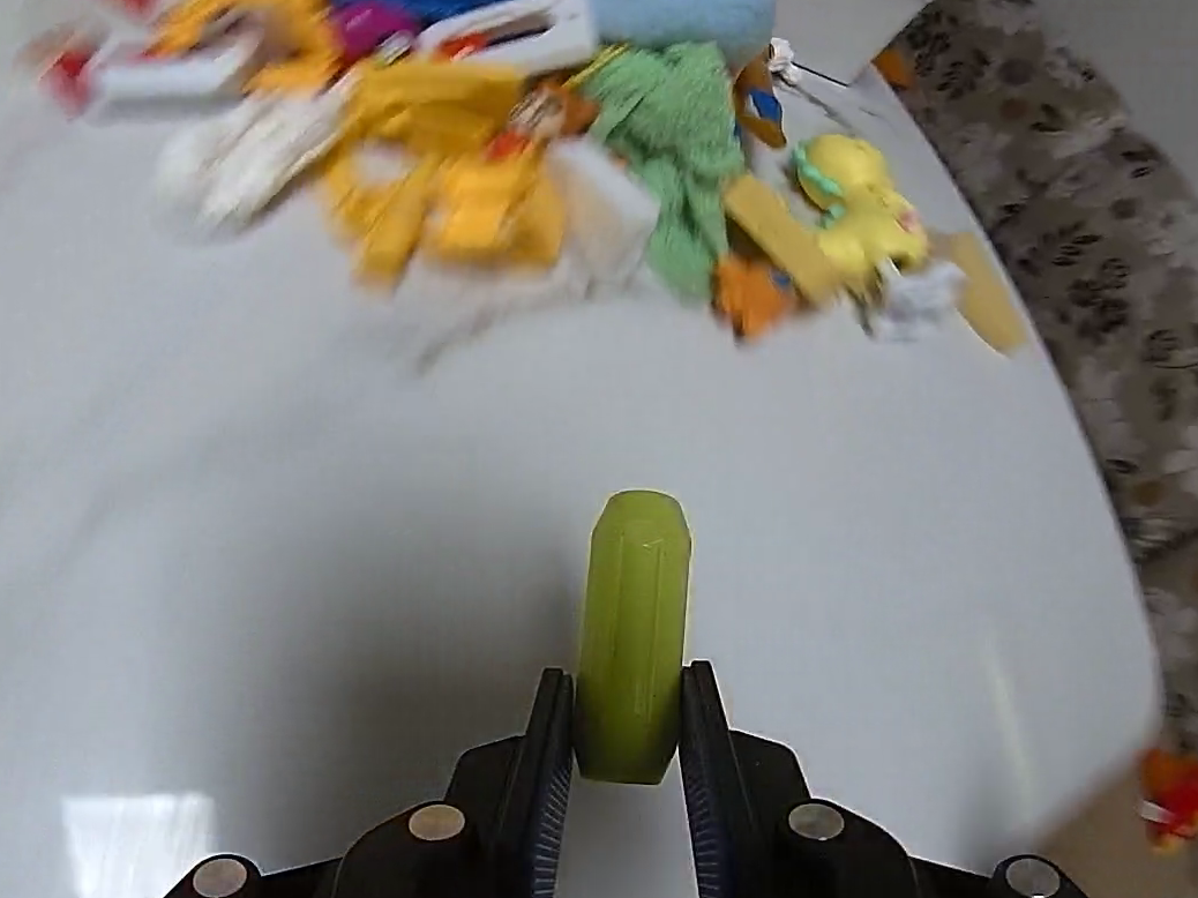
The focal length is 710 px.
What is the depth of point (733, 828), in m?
0.080
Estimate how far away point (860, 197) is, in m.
0.316
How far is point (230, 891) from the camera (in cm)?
6.2
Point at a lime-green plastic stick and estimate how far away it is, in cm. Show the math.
Position in the image: (627, 700)
Endpoints: (621, 781), (643, 491)
Apparent size = sqrt((643 - 621)**2 + (781 - 491)**2) = 291 px
Actual size ~ 5.2 cm
Distance from the camera = focal length * actual size / apparent size = 710 * 5.2 / 291 = 12.7 cm
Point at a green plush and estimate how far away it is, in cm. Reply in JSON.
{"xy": [666, 106], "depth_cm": 23.4}
